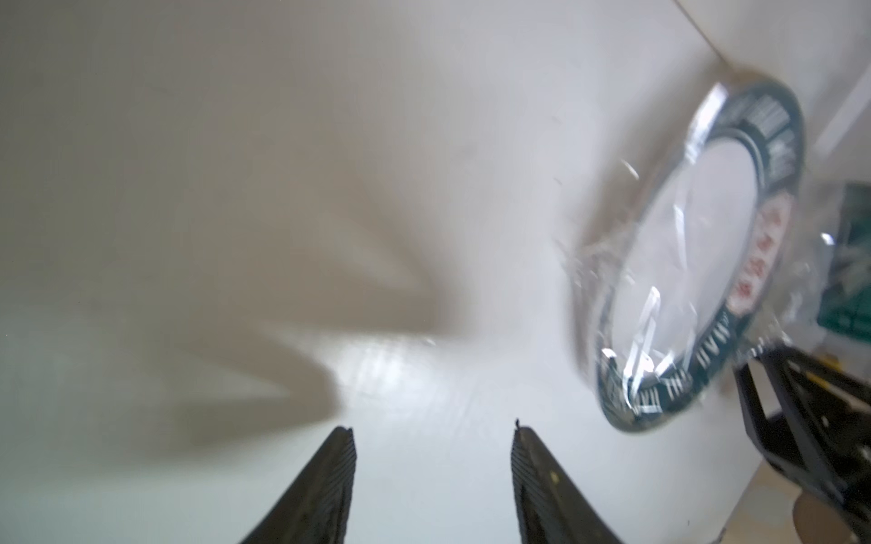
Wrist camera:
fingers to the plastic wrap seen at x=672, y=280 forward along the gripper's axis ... 9 centimeters
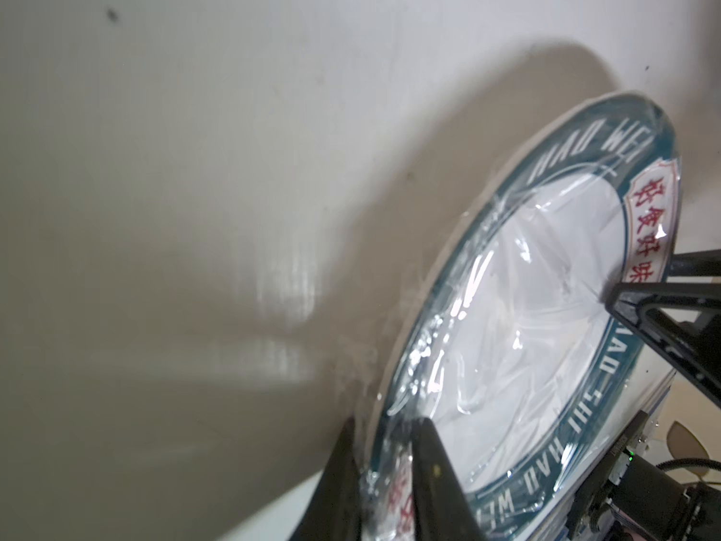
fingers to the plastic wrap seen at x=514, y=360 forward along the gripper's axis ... 3 centimeters
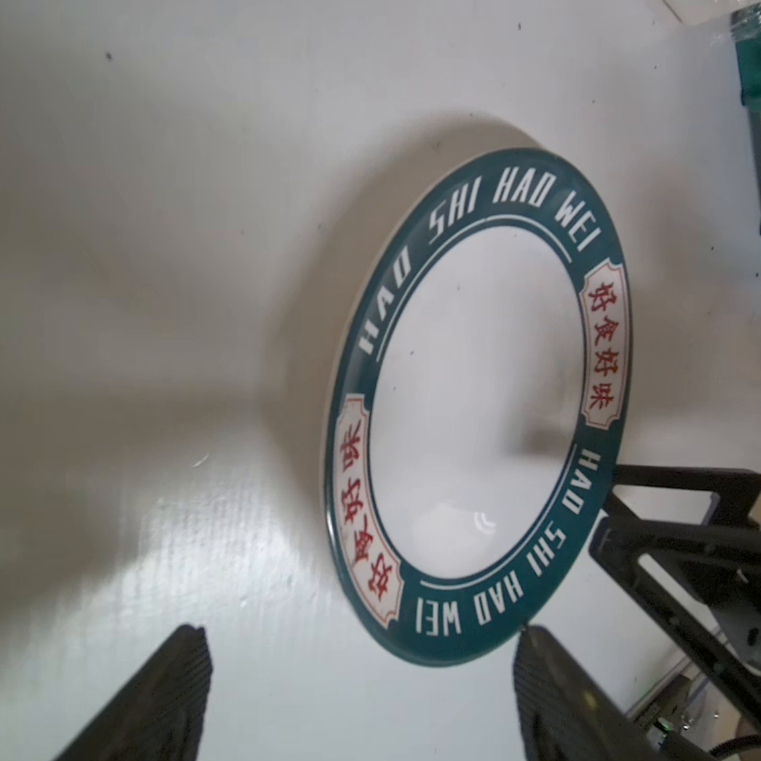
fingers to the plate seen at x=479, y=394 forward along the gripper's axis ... 10 centimeters
